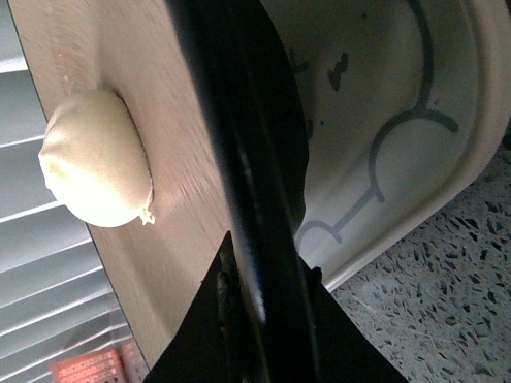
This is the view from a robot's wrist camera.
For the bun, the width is 4.2 cm.
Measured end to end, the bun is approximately 5.9 cm.
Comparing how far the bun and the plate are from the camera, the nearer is the plate.
